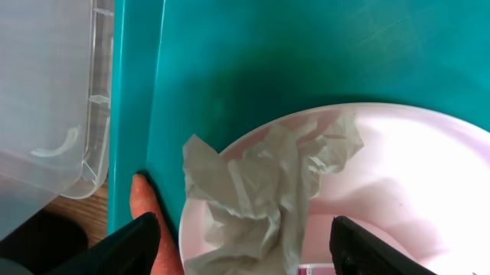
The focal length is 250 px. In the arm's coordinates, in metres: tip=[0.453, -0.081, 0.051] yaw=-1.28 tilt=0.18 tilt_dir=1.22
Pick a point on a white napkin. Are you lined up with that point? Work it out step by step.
White napkin: pixel (257, 188)
Where the gripper would land: (244, 222)
Error right in the image ~ 0.004 m
Error up in the image ~ 0.012 m
Image right, in the arm's axes = (cos(yaw), sin(yaw)) = (cos(-1.28), sin(-1.28)) = (0.287, -0.958)
Image up, in the arm's axes = (-sin(yaw), cos(yaw)) = (0.958, 0.287)
Move = error right * image right + error up * image up = 0.004 * (0.287, -0.958) + 0.012 * (0.958, 0.287) = (0.013, 0.000) m
New position = tip + move = (0.453, -0.081) + (0.013, 0.000) = (0.466, -0.081) m
Distance to move = sqrt(0.013**2 + 0.000**2) = 0.013 m
Lined up (within 0.02 m)? 0.013 < 0.02, so yes
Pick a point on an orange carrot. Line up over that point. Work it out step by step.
Orange carrot: pixel (143, 202)
Where the gripper would land: (244, 222)
Error right in the image ~ -0.068 m
Error up in the image ~ -0.026 m (as if seen from straight overhead; perspective puts the point's pixel above the landing spot)
Image right, in the arm's axes = (cos(yaw), sin(yaw)) = (cos(-1.28), sin(-1.28)) = (0.287, -0.958)
Image up, in the arm's axes = (-sin(yaw), cos(yaw)) = (0.958, 0.287)
Move = error right * image right + error up * image up = -0.068 * (0.287, -0.958) + (-0.026) * (0.958, 0.287) = (-0.044, 0.058) m
New position = tip + move = (0.453, -0.081) + (-0.044, 0.058) = (0.409, -0.023) m
Distance to move = sqrt((-0.044)**2 + 0.058**2) = 0.073 m
Lined up already (within 0.02 m)? 0.073 >= 0.02, so no
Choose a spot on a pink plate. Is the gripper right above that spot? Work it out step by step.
Pink plate: pixel (410, 186)
Where the gripper would land: (244, 222)
Error right in the image ~ 0.078 m
Error up in the image ~ 0.000 m
Image right, in the arm's axes = (cos(yaw), sin(yaw)) = (cos(-1.28), sin(-1.28)) = (0.287, -0.958)
Image up, in the arm's axes = (-sin(yaw), cos(yaw)) = (0.958, 0.287)
Move = error right * image right + error up * image up = 0.078 * (0.287, -0.958) + 0.000 * (0.958, 0.287) = (0.022, -0.075) m
New position = tip + move = (0.453, -0.081) + (0.022, -0.075) = (0.475, -0.156) m
Distance to move = sqrt(0.022**2 + (-0.075)**2) = 0.078 m
Lined up (within 0.02 m)? 0.078 >= 0.02, so no
